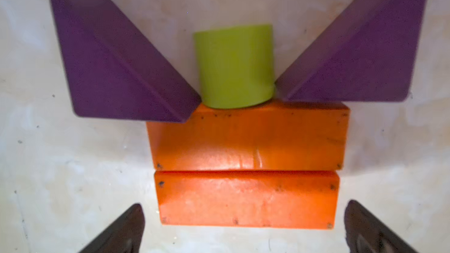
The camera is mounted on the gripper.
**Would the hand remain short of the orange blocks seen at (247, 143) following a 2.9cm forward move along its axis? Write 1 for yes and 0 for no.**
0

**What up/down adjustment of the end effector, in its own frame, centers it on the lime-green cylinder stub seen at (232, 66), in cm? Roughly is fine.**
Up 6cm.

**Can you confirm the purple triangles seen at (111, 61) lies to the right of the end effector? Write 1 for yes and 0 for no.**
0

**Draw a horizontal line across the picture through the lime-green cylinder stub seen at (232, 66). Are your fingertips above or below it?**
Below.

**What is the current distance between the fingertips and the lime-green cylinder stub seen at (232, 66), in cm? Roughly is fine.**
Roughly 7cm.

